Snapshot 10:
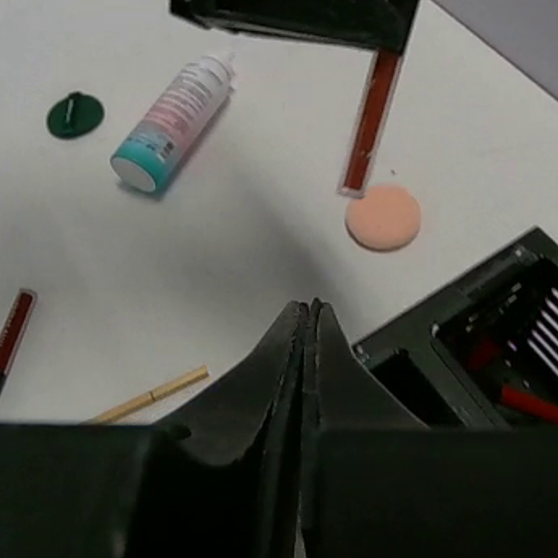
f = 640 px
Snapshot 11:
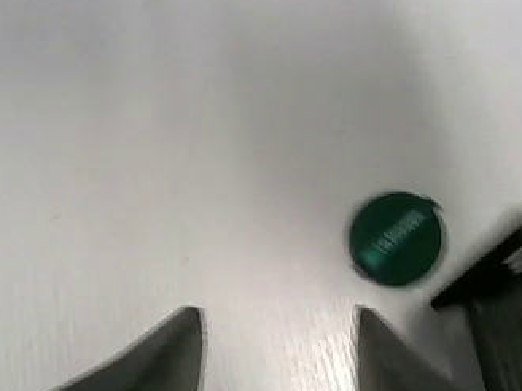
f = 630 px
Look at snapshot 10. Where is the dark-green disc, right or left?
Left
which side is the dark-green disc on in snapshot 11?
Right
